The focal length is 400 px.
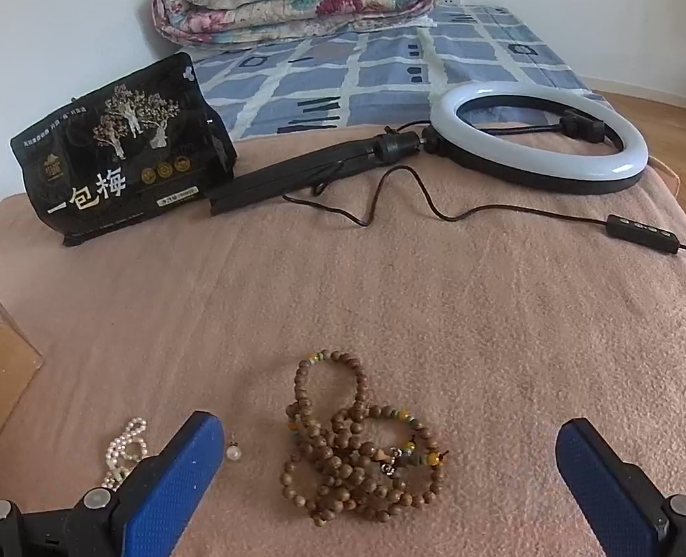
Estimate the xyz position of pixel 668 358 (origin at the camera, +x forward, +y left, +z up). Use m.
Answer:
(0.194, -0.209, -0.050)

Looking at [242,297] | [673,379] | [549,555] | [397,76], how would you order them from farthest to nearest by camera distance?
[397,76]
[242,297]
[673,379]
[549,555]

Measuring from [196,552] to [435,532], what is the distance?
12.9 centimetres

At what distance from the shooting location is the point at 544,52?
680 millimetres

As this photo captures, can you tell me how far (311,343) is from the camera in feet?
0.83

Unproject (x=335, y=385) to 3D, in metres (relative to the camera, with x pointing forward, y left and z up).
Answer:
(0.231, 0.005, -0.063)

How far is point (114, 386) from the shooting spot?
0.26m

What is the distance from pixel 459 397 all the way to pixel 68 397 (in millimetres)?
288

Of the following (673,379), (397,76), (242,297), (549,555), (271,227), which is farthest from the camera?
(397,76)

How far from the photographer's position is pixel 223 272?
0.32m

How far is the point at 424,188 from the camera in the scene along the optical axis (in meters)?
0.33

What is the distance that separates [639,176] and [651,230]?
92mm

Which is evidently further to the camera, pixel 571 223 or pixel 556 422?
pixel 571 223

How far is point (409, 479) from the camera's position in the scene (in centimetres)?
18.1

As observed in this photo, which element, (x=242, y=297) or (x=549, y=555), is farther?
(x=242, y=297)

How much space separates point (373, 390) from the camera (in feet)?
0.73

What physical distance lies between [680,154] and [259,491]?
4.750 feet

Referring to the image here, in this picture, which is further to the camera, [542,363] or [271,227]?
[271,227]

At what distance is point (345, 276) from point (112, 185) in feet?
0.90

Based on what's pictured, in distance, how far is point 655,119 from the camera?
3.537 feet

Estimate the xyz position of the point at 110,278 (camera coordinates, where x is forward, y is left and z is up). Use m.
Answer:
(0.340, 0.224, 0.002)

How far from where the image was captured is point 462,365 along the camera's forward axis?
0.739 feet

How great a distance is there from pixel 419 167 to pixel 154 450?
1.076 feet
